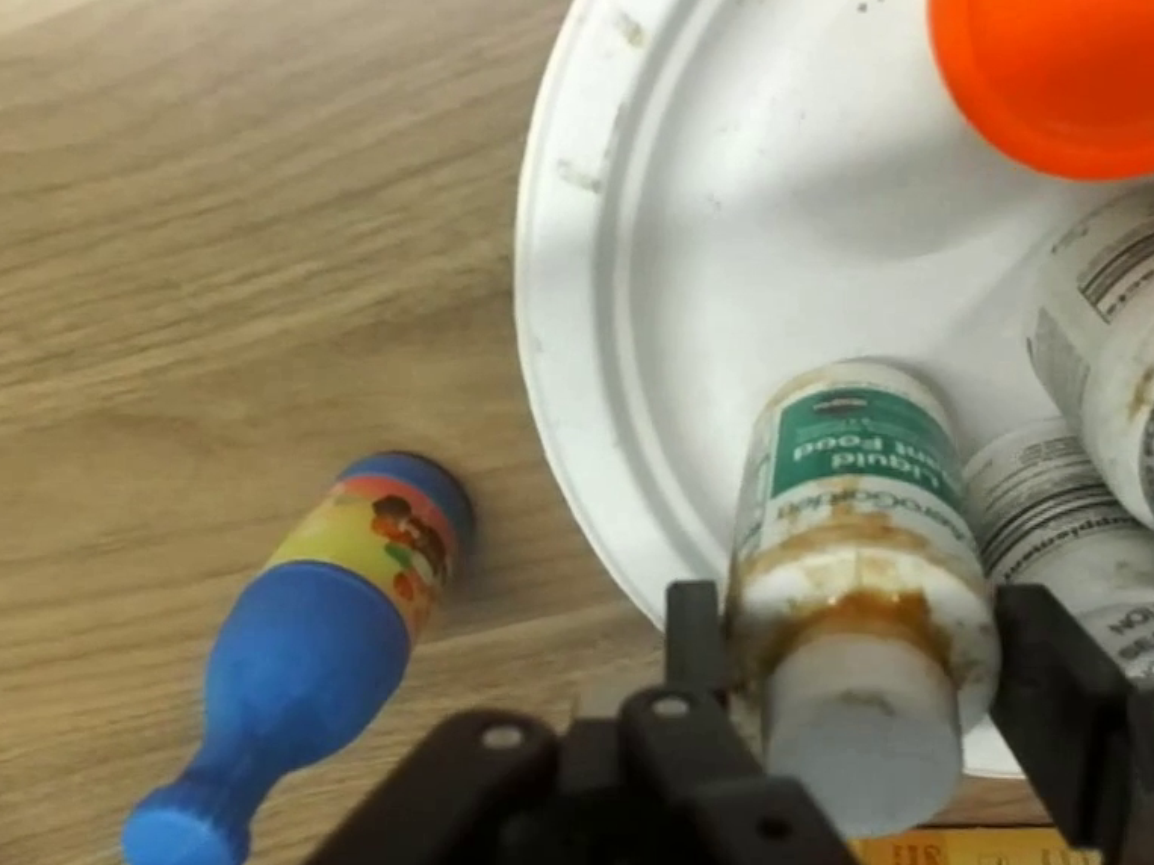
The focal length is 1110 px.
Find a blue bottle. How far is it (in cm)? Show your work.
Location: (327, 617)
Endpoints: (224, 623), (363, 727)
Span in the image = √((363 − 224)² + (727 − 623)²) = 174 px
Physical span ≈ 3.0 cm
Distance from the camera = focal length × physical span ÷ span in the image = 1110 × 3.0 ÷ 174 = 19.1 cm
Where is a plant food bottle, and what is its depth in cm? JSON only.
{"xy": [858, 590], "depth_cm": 15.6}
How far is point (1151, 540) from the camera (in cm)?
19.0
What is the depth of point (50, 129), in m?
0.222
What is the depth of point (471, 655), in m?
0.271
